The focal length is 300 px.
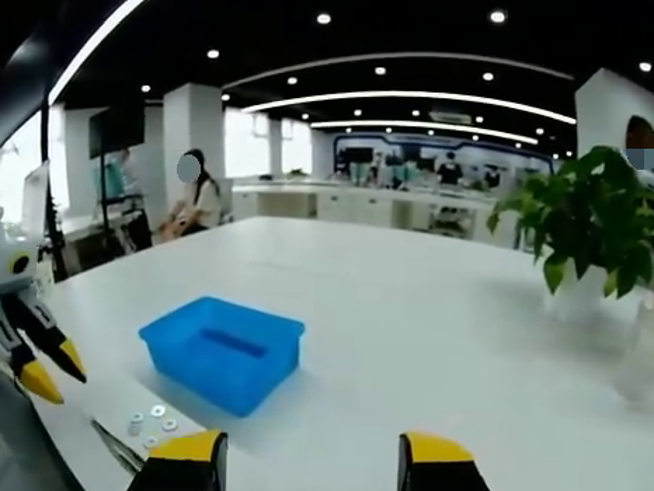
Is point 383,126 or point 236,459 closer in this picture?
point 236,459

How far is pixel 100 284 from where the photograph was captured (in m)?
0.563

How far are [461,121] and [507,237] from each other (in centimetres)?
336.1

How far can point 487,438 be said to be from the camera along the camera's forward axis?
0.690ft

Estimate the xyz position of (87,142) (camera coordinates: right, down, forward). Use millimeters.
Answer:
(-3412, -1707, 3098)

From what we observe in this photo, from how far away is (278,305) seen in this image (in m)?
0.486

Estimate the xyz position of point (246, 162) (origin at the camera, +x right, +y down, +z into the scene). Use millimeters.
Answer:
(-1576, -1711, 5619)

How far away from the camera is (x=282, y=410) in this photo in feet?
0.840

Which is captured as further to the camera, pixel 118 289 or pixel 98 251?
pixel 98 251

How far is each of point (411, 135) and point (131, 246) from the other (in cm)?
492.3

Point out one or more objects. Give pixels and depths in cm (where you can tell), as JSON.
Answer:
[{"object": "clear cup", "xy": [646, 348]}, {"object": "container", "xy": [223, 348], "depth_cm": 35.1}]

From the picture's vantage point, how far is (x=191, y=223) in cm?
221.7

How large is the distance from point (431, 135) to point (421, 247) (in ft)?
16.226

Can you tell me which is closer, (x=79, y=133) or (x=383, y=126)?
(x=79, y=133)

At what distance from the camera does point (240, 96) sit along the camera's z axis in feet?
15.798

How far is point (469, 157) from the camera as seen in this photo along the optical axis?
4.853m

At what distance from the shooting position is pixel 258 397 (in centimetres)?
25.7

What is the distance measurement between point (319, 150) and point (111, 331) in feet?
19.296
